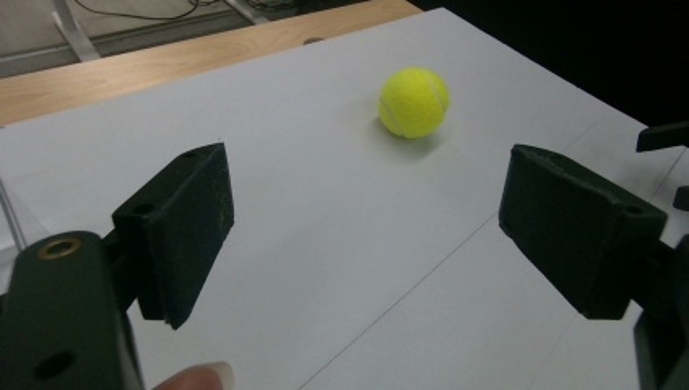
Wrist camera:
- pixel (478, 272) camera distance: 269 mm
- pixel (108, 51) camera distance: 1466 mm
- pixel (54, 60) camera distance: 1355 mm
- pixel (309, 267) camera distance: 246 mm
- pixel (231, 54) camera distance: 439 mm
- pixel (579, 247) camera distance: 77 mm
